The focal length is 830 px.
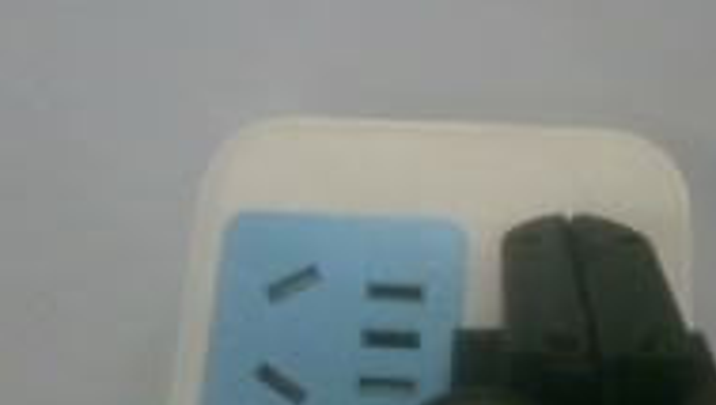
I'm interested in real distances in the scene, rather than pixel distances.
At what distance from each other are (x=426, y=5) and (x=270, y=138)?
0.05 metres

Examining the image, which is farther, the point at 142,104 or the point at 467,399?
the point at 142,104

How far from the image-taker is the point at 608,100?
14.8cm

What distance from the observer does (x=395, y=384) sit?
0.369 ft

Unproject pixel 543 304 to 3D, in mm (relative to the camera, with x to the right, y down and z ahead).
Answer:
(19, 11, 84)

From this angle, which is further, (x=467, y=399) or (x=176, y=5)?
(x=176, y=5)

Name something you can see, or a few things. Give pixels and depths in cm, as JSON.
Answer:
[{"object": "power strip", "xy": [320, 179], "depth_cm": 12.3}]

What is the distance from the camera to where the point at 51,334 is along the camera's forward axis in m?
0.15

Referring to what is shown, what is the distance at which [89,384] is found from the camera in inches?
5.96

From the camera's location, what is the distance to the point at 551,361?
0.08m

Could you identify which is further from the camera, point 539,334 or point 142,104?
point 142,104

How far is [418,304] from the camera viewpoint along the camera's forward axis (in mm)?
115

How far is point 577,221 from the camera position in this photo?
11.6cm

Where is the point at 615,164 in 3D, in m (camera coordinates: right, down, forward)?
(0.037, -0.005, 0.114)

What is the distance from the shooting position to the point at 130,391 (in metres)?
0.15

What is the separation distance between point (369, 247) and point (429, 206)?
0.034ft
